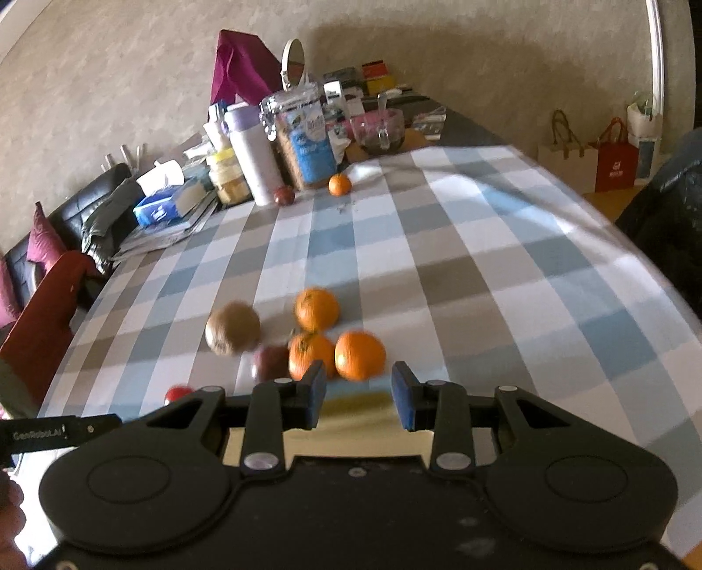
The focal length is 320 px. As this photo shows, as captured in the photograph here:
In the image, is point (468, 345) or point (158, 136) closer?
point (468, 345)

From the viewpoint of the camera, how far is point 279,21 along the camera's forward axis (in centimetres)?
113.3

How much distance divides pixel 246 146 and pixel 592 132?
6.686 ft

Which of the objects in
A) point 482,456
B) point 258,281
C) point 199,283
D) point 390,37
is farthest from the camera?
point 390,37

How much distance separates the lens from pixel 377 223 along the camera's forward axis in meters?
0.432

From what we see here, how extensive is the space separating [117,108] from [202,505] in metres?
2.099

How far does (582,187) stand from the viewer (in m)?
1.582

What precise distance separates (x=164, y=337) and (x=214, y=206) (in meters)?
0.384

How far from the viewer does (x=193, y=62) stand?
1200 millimetres

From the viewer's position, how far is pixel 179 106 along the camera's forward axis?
134.2 centimetres

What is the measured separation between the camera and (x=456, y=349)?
0.259 m

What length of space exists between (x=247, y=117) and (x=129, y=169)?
156.5 cm

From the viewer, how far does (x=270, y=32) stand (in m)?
1.166

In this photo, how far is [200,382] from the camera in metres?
0.293

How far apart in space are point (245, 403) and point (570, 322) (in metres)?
0.270

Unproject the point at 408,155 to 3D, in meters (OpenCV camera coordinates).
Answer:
(0.090, -0.241, 0.560)

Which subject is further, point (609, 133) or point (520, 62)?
point (609, 133)

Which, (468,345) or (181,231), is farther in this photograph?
(181,231)

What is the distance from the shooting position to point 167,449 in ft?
0.173

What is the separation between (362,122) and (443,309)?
15.74 inches

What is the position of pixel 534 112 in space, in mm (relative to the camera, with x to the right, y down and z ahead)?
(976, -981, 1444)

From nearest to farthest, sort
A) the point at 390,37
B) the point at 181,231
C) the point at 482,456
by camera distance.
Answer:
the point at 482,456
the point at 181,231
the point at 390,37

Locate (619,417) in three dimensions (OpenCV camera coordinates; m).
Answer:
(0.192, 0.095, 0.169)
